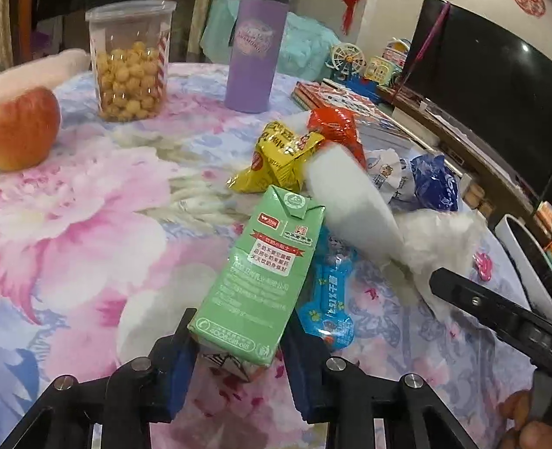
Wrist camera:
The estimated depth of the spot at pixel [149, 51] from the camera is 0.224 meters.
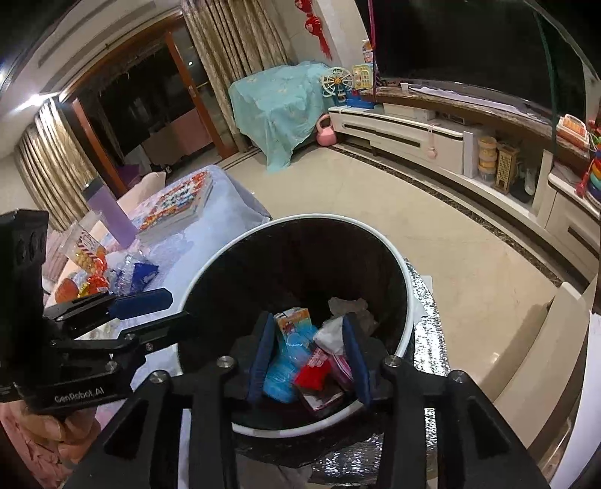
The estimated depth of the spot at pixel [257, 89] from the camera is 1.625 meters.
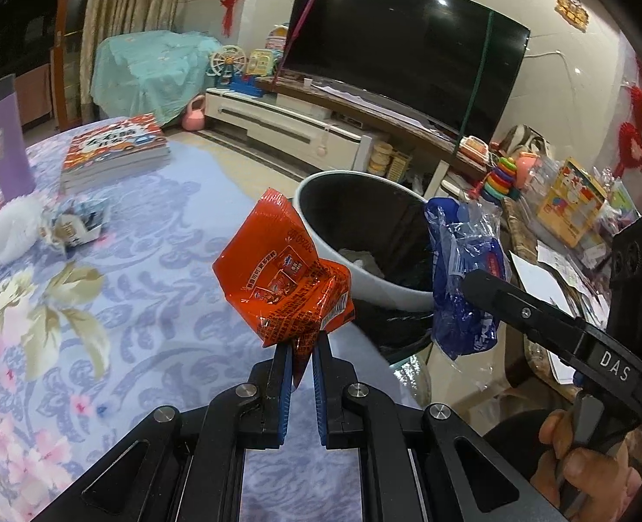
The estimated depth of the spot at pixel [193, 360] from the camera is 0.147 meters.
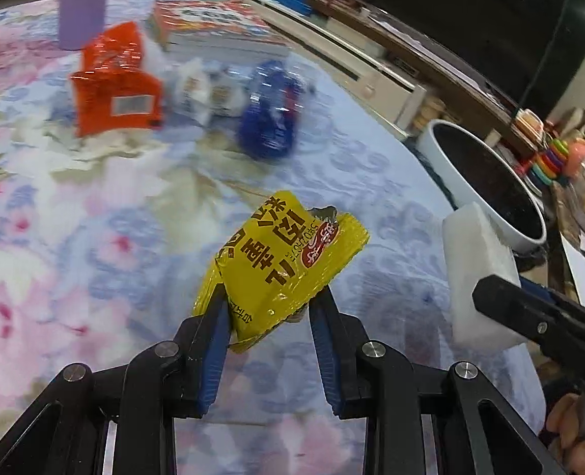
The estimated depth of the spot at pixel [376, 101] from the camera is 1.249 meters.
